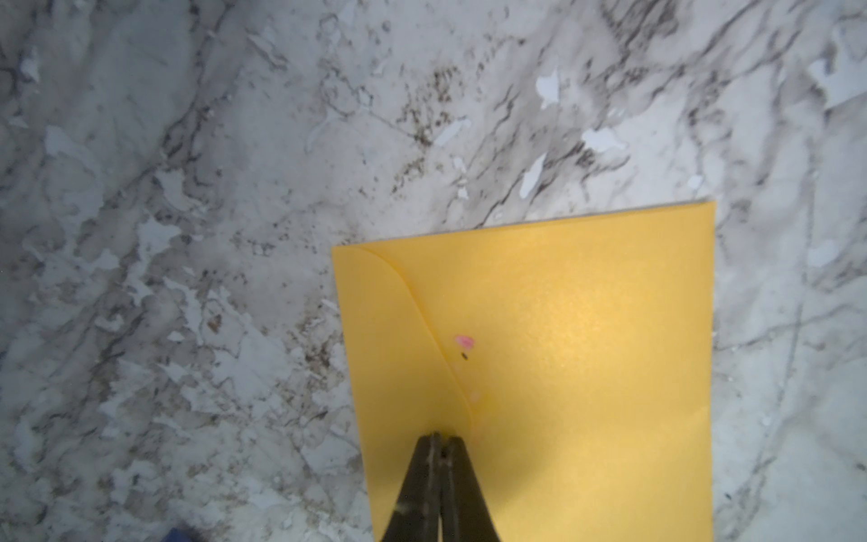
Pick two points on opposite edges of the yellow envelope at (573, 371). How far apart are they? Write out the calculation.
True span ~ 10.7 cm
Edges: (350, 371), (710, 371)
Apparent span = 710 - 350 = 360 px
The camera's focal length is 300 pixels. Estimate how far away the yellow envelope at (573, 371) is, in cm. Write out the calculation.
Distance from the camera = focal length * true span / apparent span = 300 * 10.7 / 360 = 8.9 cm
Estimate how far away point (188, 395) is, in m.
0.097
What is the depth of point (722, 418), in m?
0.092
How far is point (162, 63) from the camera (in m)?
0.084
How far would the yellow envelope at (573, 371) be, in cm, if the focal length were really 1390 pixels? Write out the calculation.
Distance from the camera = focal length * true span / apparent span = 1390 * 10.7 / 360 = 41.3 cm
